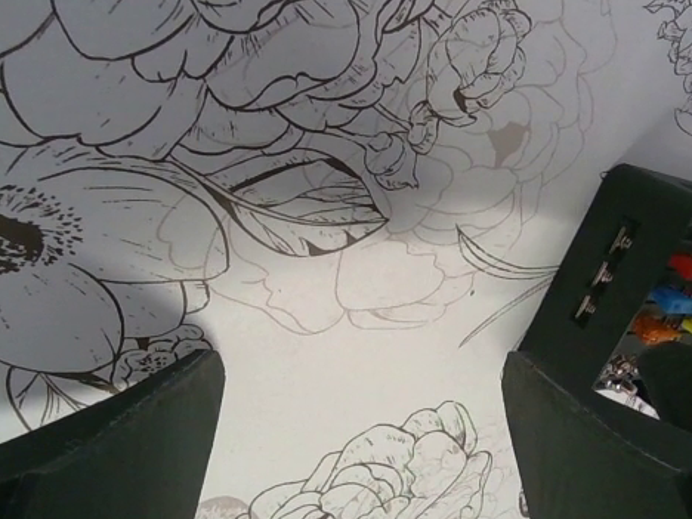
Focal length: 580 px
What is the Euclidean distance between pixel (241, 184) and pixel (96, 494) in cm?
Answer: Roughly 7.3 cm in a straight line.
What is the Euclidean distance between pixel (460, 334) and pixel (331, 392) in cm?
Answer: Roughly 4.9 cm in a straight line.
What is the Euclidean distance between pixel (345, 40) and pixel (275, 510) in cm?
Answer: Roughly 15.3 cm in a straight line.
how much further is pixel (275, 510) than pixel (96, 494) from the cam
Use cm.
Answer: That's about 11.5 cm.
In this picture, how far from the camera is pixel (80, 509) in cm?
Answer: The camera is 7.7 cm from pixel (80, 509).
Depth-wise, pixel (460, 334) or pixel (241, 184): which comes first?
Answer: Closer: pixel (241, 184)
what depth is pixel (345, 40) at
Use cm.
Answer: It's about 12.7 cm away.
